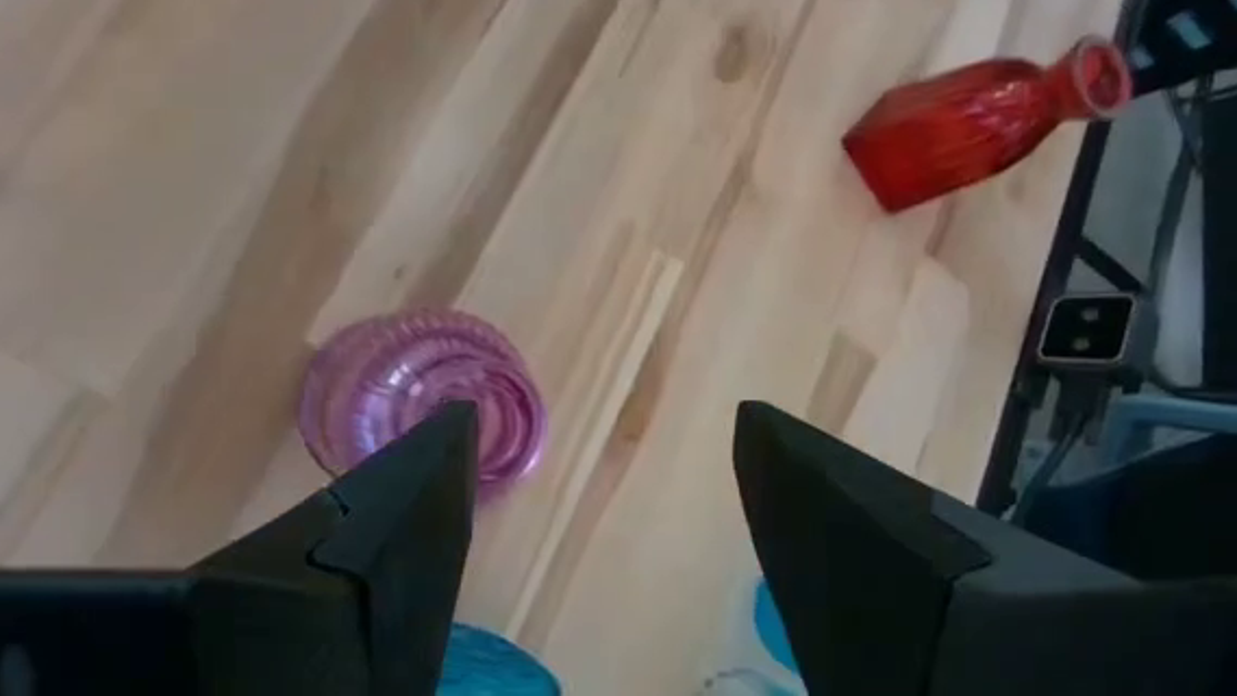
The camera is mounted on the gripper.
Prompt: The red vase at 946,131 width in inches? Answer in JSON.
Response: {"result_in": 2.0}

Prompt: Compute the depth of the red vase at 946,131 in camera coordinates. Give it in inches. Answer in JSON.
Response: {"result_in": 13.3}

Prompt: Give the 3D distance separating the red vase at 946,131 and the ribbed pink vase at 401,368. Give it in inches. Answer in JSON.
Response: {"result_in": 11.3}

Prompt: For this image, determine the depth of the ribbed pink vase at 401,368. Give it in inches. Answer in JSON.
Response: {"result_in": 8.3}

